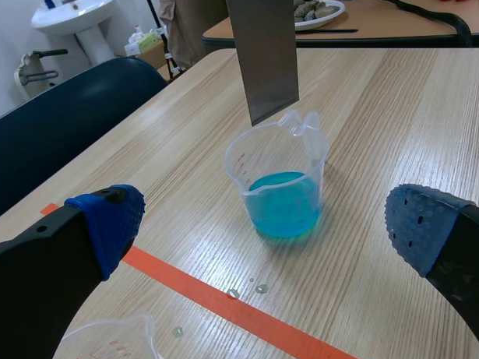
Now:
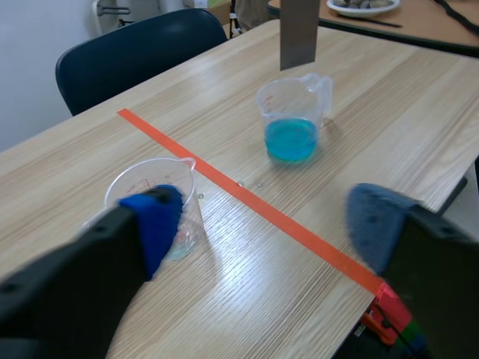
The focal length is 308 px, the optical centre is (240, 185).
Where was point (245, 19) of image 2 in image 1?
[182, 56]
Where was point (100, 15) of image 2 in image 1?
[24, 84]
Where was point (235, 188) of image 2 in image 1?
[227, 303]
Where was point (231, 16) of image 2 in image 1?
[167, 56]
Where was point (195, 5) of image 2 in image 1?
[127, 53]
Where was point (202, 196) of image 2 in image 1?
[180, 331]
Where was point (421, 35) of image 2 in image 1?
[384, 34]
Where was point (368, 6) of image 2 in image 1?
[314, 17]
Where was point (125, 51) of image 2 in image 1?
[41, 126]
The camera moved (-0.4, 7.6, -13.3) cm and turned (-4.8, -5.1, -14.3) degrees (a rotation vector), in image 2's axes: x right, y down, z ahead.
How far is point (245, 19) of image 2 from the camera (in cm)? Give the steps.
In image 1: (182, 56)
Lens distortion: small
With the camera's turn undone = (182, 56) rotated by (4.8, 5.1, 14.3) degrees = (246, 19)
Parallax in x = 246 - 245 = 1 px, too small to triangulate
Depth ≈ 127.3 cm
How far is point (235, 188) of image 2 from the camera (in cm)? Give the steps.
In image 1: (227, 303)
Lens distortion: small
With the camera's turn undone = (227, 303) rotated by (4.8, 5.1, 14.3) degrees = (229, 271)
Parallax in y = 271 - 188 = 83 px
Pixels from centre = 271 - 185 = 86 px
Depth = (focal length * move down - pixels from centre * move ahead) / parallax = (308 * 7.6 - 86 * (-13.3)) / 83 = (2340.8 - (-1143.8)) / 83 = 3484.6 / 83 = 42.0 cm
